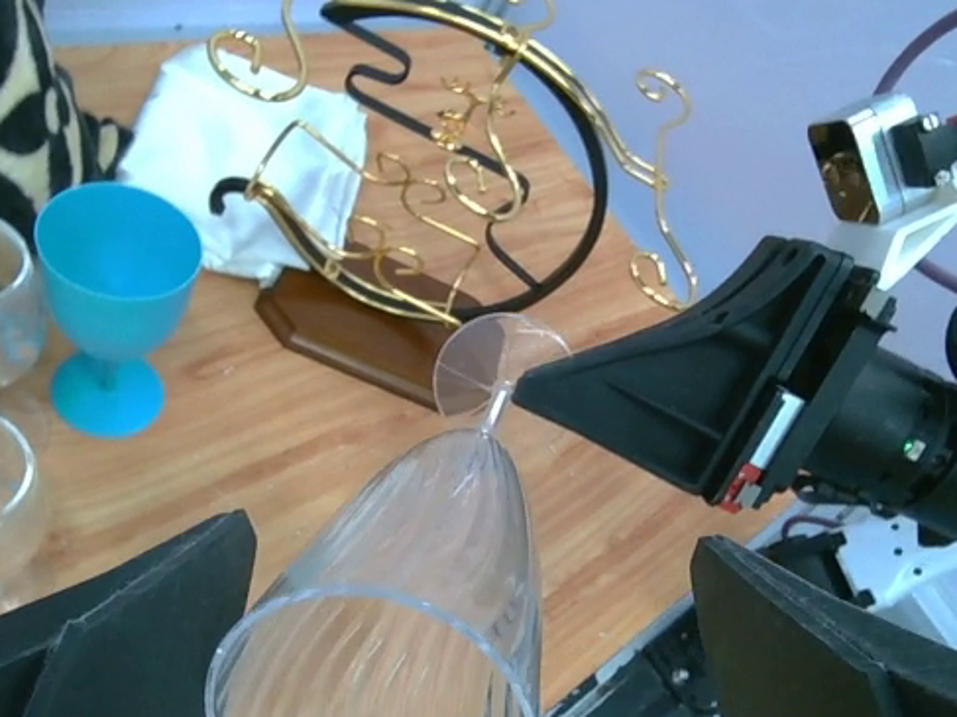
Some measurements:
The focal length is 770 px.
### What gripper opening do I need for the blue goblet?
Width-wise, the blue goblet comes in at 73 mm.

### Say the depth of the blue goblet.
The depth of the blue goblet is 464 mm.

